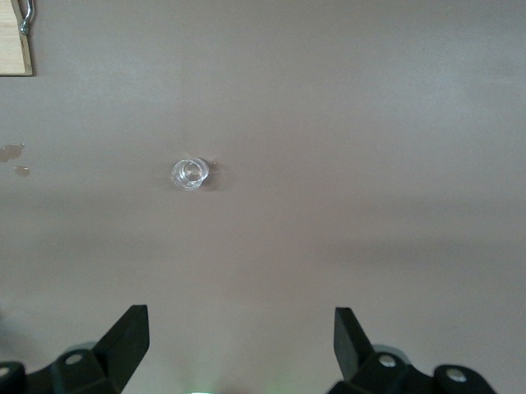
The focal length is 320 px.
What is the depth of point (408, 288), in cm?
59.1
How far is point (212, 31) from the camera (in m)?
0.501
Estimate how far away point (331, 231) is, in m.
0.570
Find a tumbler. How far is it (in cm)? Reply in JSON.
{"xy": [190, 174], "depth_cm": 55.4}
